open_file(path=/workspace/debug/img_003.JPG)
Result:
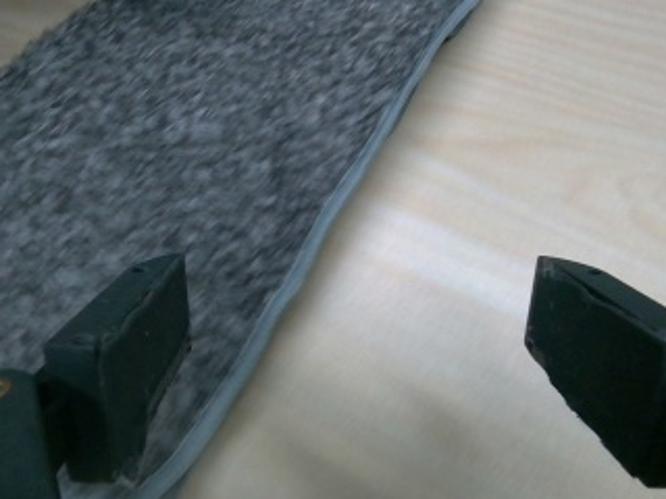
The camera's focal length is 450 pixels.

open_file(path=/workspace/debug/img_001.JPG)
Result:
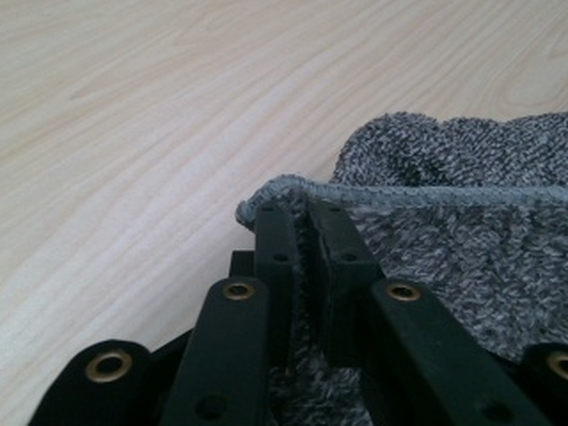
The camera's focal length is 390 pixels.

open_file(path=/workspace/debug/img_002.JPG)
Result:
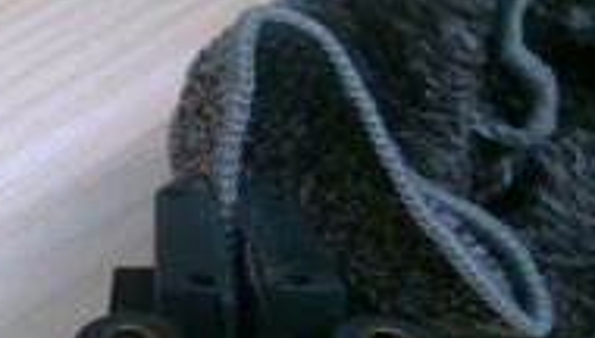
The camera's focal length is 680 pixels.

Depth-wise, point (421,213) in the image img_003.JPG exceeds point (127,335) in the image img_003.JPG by 3.5 in.
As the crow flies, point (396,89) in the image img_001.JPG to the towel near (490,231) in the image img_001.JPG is 4.9 in.
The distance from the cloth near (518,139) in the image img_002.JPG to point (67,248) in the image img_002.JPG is 3.9 in.
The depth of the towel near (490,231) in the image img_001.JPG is 6.4 in.
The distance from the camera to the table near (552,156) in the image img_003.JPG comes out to 6.8 in.
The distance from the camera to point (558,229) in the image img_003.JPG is 6.1 in.
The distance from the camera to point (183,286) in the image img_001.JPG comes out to 6.5 in.
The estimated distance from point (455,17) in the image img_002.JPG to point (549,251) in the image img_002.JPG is 1.4 in.
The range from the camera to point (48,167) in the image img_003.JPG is 6.2 in.
